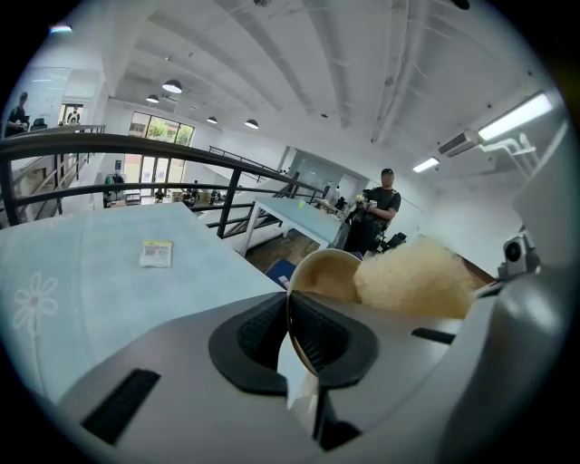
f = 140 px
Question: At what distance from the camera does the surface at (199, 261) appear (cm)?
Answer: Estimated at 34.7 centimeters.

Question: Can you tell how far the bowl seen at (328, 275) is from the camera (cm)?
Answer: 13.7 centimeters, roughly.

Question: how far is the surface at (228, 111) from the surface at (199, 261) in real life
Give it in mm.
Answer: Estimated: 7940 millimeters.

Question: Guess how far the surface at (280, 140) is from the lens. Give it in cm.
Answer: It's roughly 507.8 centimeters from the lens.

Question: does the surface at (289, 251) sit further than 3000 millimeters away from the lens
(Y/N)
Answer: N

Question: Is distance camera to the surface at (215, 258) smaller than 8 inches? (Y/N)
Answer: N

